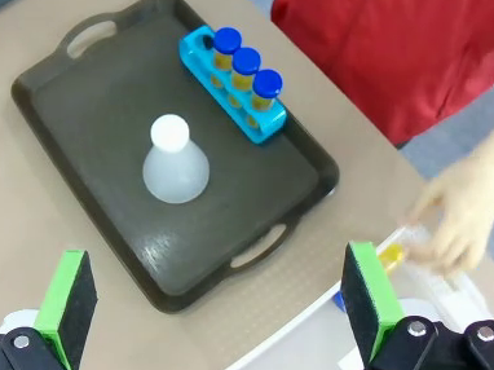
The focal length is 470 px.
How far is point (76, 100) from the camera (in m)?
0.640
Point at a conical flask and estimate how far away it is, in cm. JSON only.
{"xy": [173, 164], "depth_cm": 51.2}
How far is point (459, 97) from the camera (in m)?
0.614
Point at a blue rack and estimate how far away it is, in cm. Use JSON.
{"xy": [234, 95], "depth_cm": 58.6}
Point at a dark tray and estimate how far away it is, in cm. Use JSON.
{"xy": [93, 101], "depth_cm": 63.9}
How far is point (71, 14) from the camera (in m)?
0.707
